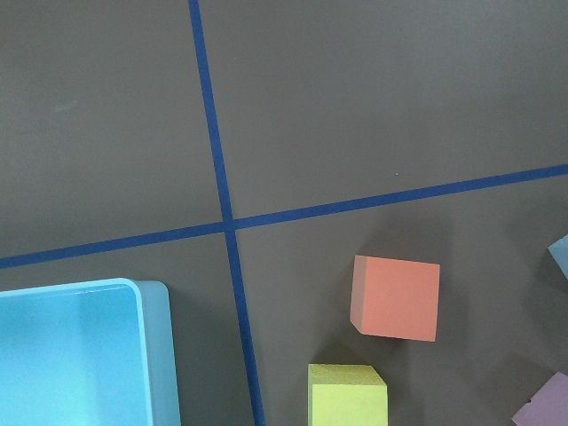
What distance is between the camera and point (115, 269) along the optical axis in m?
0.39

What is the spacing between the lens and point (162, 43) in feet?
1.33

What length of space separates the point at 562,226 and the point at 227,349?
341 mm

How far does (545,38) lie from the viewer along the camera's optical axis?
0.41 m

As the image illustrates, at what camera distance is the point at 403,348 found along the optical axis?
38.8 cm

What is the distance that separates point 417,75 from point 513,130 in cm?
10.8

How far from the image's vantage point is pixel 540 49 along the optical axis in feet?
1.33

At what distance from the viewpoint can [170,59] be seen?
405 millimetres

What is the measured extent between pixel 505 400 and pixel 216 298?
288 mm

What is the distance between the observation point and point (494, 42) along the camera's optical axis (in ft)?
1.34

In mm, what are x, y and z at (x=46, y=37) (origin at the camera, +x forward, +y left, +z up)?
(407, 236, 176)

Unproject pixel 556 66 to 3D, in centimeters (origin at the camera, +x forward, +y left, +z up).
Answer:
(40.6, -27.0, 14.7)

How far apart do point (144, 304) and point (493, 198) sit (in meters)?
0.33

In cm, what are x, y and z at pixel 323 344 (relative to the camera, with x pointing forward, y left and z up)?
(38.8, -3.7, -12.2)

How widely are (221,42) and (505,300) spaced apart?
371 millimetres

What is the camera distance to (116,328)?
38.5 cm

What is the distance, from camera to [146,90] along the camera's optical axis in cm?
40.3

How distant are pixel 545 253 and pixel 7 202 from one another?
0.52 meters
